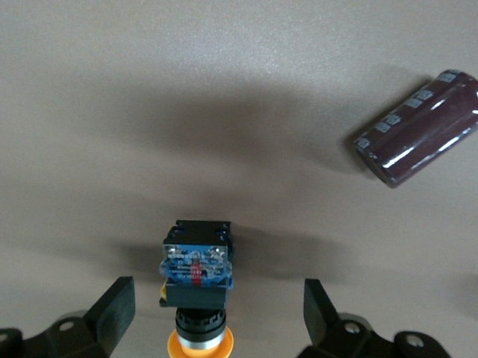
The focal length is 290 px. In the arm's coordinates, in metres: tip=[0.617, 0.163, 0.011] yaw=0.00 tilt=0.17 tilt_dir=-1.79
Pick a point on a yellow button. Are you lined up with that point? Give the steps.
Yellow button: pixel (196, 288)
Going straight down, the gripper lands at: (221, 285)
Error right in the picture ≈ -0.012 m
Error up in the picture ≈ 0.008 m
Picture right, in the arm's axes = (cos(yaw), sin(yaw)) = (cos(0.00), sin(0.00)) = (1.000, 0.000)
Picture up, in the arm's axes = (-sin(yaw), cos(yaw)) = (0.000, 1.000)
Move = error right × picture right + error up × picture up = -0.012 × (1.000, 0.000) + 0.008 × (0.000, 1.000) = (-0.012, 0.008) m
Target = tip + move = (0.617, 0.163) + (-0.012, 0.008) = (0.605, 0.171) m
Distance to move = √((-0.012)² + 0.008²) = 0.014 m
Lined up (within 0.02 m)? 0.014 < 0.02, so yes
